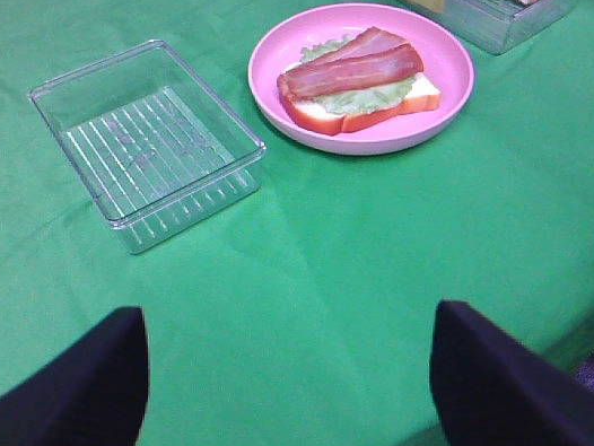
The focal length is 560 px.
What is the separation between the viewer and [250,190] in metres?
0.465

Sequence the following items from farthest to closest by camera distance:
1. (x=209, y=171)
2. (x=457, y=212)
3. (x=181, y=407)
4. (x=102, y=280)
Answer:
(x=209, y=171)
(x=457, y=212)
(x=102, y=280)
(x=181, y=407)

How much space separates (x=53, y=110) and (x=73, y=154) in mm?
47

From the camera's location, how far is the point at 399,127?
0.507m

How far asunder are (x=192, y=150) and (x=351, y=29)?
225 millimetres

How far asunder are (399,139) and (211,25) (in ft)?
0.942

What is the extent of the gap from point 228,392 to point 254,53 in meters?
0.323

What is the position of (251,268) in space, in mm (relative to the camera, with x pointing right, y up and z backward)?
(-35, -34, -424)

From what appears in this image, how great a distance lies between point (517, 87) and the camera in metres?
0.544

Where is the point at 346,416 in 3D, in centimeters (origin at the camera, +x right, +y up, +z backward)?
(3.1, -12.0, -35.7)

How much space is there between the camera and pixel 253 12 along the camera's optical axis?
0.639 m

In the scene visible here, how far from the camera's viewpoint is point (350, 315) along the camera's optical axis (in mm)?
398

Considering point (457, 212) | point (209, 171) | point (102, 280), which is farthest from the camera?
point (209, 171)

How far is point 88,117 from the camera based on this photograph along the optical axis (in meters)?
0.531

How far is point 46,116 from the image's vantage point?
0.479m

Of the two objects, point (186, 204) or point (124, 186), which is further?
point (124, 186)

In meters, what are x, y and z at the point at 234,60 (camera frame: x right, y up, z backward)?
(-0.067, 0.173, -0.585)

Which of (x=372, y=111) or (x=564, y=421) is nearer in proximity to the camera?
(x=564, y=421)

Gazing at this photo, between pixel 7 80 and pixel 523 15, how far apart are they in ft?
1.728

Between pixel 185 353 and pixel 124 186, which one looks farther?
pixel 124 186

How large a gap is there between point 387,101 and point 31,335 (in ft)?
1.128

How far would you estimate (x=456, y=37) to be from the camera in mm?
602

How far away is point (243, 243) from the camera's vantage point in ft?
1.437
